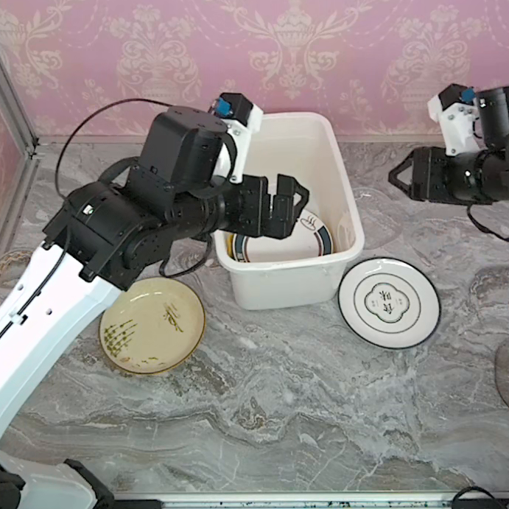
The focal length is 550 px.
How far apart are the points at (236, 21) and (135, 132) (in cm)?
37.6
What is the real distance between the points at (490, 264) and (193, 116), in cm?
75.4
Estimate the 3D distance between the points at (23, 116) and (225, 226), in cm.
83.3
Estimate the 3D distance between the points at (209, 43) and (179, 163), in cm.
66.9
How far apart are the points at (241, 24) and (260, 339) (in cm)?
58.4
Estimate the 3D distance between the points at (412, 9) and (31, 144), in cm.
87.4
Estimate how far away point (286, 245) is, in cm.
101.8
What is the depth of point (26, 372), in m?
0.421
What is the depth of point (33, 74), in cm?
114.2
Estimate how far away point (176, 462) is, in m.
0.816
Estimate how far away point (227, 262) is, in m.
0.827
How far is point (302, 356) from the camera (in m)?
0.917
